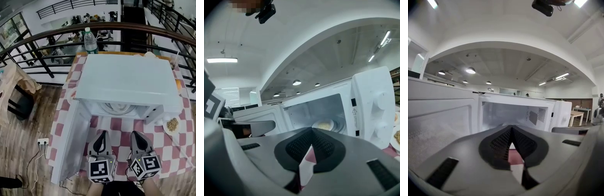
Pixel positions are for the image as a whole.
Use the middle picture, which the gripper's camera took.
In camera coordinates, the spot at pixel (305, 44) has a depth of 96.4 cm.
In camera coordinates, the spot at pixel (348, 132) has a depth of 13.8 cm.
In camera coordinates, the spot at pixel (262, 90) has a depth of 276.2 cm.
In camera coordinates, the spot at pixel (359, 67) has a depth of 216.6 cm.
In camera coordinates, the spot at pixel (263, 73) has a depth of 223.0 cm.
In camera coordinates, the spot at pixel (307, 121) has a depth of 45.5 cm.
